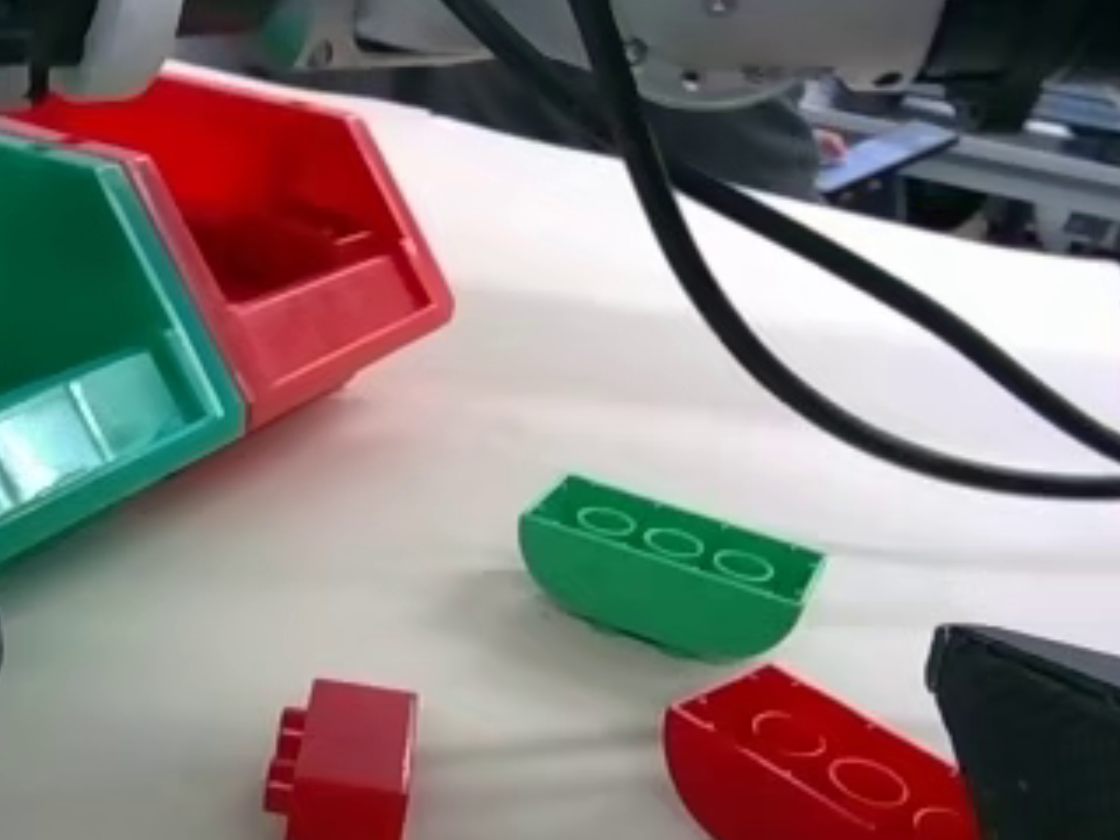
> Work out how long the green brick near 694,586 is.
About 0.062m, I think.
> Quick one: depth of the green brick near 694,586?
About 0.292m from the camera.
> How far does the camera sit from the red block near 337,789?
About 0.222m.
